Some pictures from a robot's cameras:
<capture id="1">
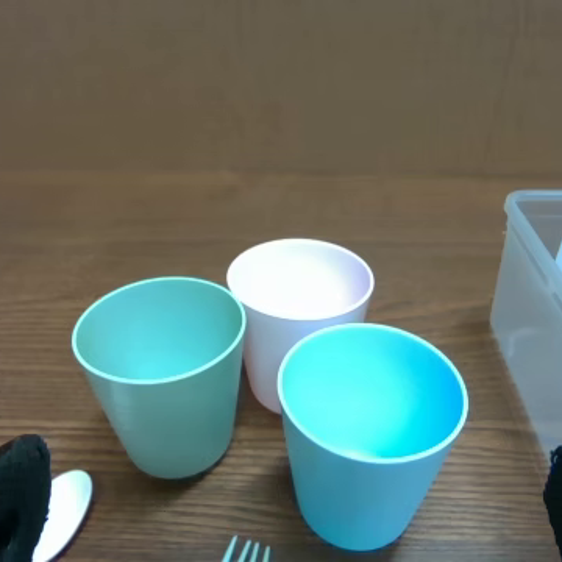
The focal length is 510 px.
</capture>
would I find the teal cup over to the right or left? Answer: left
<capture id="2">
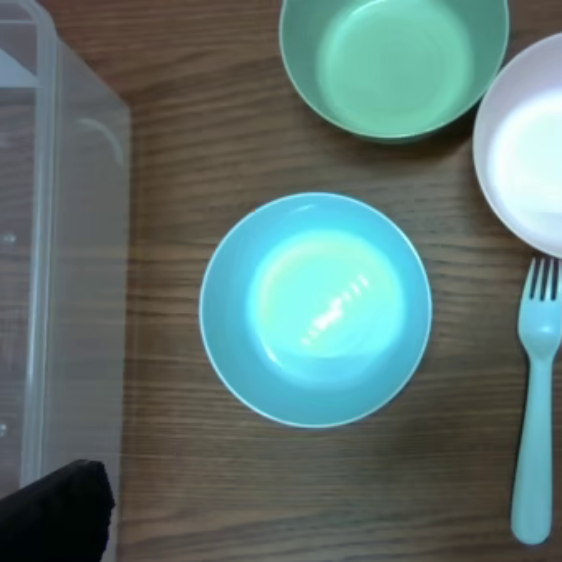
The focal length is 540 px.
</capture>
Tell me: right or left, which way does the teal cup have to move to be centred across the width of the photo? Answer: left
